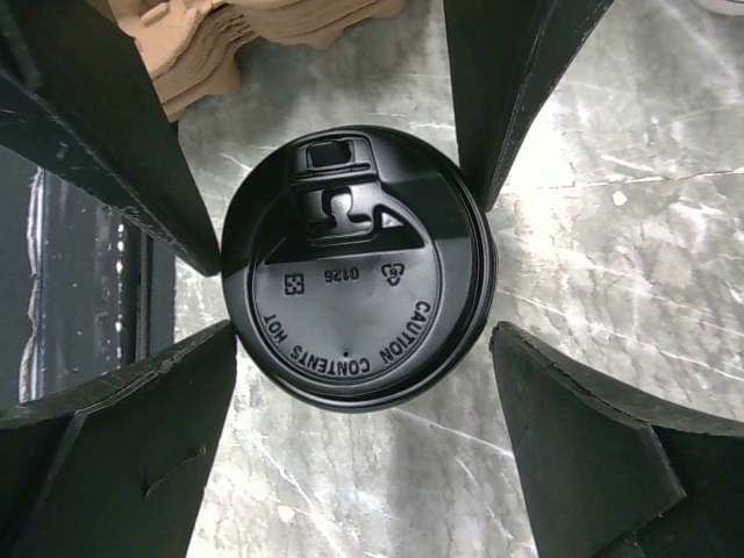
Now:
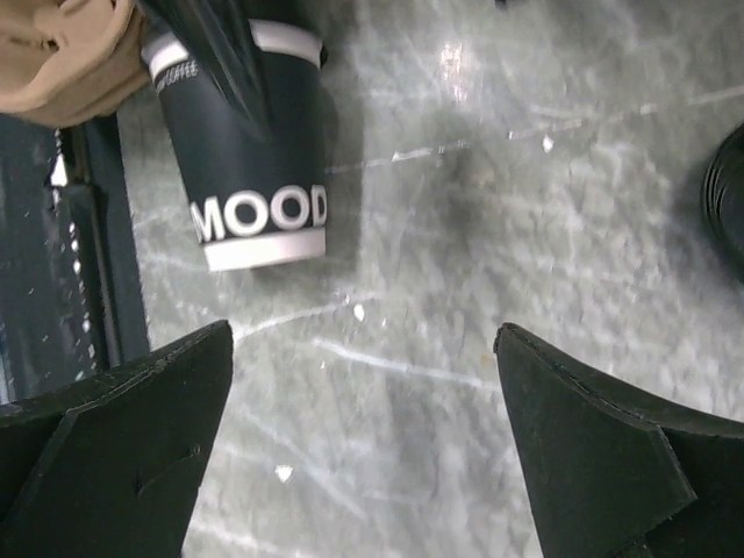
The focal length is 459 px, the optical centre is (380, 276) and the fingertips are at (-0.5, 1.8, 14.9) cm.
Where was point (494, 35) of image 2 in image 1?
[572, 76]
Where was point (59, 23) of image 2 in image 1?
[138, 31]
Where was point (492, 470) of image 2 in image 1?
[511, 556]
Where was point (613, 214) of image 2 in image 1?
[689, 285]
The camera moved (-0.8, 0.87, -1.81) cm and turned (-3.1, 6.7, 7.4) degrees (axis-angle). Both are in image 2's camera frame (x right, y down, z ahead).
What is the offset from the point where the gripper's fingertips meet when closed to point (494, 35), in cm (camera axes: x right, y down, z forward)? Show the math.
In image 1: (572, 76)
Lens distortion: small
Without the rotation = (572, 76) rotated by (3.1, -6.7, -7.4) degrees = (488, 34)
Parallax in x = 488 - 494 = -6 px, too small to triangulate
Depth: about 25.9 cm
Right of the camera = (x - centre x) * depth / focal length = (494 - 380) * 25.9 / 459 = 6.4 cm
Down from the camera = (y - centre y) * depth / focal length = (35 - 276) * 25.9 / 459 = -13.6 cm
Offset = (right, down, depth) - fingertips = (6.4, -13.6, 25.9) - (-0.5, 1.8, 14.9) = (6.9, -15.4, 11.0) cm
Between the fingers? no
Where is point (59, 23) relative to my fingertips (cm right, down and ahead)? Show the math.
In image 1: (138, 31)
Lens distortion: small
Without the rotation = (138, 31) rotated by (3.1, -6.7, -7.4) degrees = (20, 18)
Parallax in x = 20 - 59 = -39 px
Pixels from centre = 20 - 380 = -360 px
Depth = (focal length * move right - pixels from centre * move ahead) / parallax = (459 * (-0.8) - (-360) * (-1.81)) / (-39) = (-367.2 - 651.6) / (-39) = -1018.8 / (-39) = 26.1 cm
Right of the camera: about -18.5 cm
Down from the camera: about -14.5 cm
Offset = (right, down, depth) - fingertips = (-18.5, -14.5, 26.1) - (-0.5, 1.8, 14.9) = (-18.0, -16.3, 11.2) cm
Between the fingers? no
